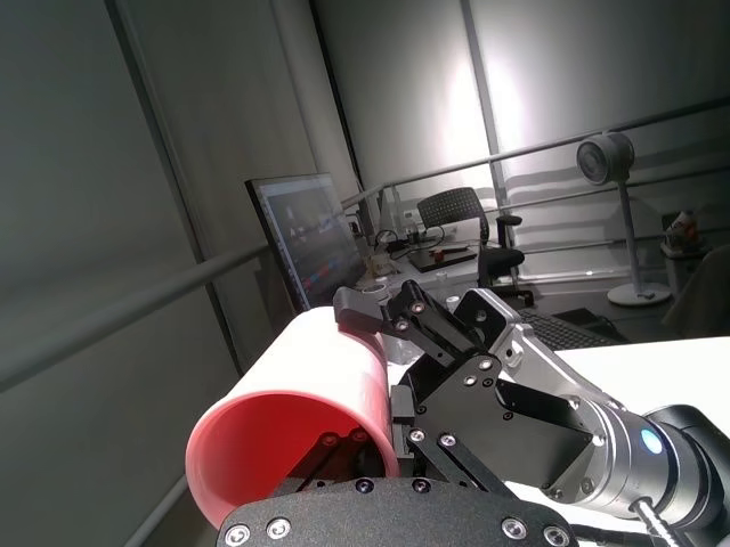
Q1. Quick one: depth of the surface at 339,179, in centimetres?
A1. roughly 295.5 cm

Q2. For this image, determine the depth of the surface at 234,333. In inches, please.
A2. roughly 54.6 in

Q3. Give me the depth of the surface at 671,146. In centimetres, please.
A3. roughly 262.9 cm

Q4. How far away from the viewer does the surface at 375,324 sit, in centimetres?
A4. roughly 20.4 cm

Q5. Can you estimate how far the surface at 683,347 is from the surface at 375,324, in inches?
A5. roughly 24.3 in

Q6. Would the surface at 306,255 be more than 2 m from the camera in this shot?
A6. nope

